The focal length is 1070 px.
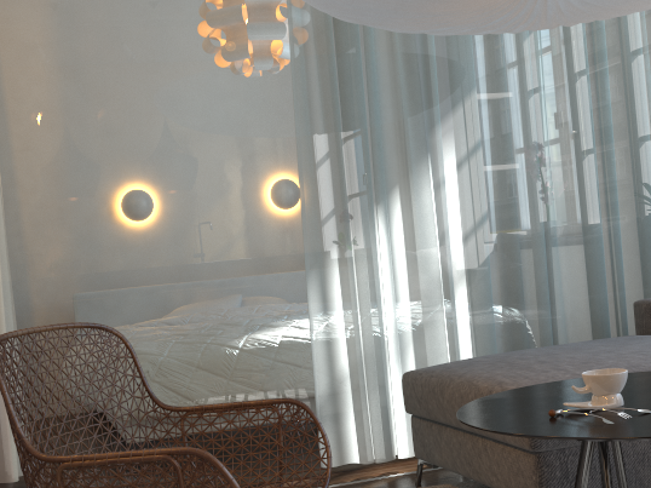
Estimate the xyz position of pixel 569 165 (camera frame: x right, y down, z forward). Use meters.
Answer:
(0.96, -0.31, 4.17)

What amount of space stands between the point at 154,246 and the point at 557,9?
1.57 m

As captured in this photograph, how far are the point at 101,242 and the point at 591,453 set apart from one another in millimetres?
1965

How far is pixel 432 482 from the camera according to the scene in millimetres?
3742

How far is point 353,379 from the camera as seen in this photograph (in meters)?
3.88

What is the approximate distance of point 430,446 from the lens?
139 inches

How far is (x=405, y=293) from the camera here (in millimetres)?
3949

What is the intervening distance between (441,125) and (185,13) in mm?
1017

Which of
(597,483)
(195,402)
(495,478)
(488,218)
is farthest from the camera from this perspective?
(488,218)

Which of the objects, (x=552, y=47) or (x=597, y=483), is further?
(x=552, y=47)

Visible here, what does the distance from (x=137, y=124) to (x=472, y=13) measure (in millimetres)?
1316

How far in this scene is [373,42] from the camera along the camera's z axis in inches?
156

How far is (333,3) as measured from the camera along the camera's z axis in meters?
2.88

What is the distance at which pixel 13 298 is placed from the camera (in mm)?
3561

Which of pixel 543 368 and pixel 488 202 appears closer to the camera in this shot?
pixel 543 368

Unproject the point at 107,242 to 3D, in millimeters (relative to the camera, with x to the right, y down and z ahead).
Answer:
(-737, -3, 3653)

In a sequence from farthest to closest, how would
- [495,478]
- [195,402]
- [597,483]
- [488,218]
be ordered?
[488,218] → [195,402] → [495,478] → [597,483]

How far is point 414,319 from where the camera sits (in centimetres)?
396

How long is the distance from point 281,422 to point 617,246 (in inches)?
73.5

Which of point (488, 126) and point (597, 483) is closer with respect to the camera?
point (597, 483)

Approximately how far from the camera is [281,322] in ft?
12.5

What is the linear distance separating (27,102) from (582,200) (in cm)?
210

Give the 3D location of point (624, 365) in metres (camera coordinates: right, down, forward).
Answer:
(0.86, 0.35, 3.04)
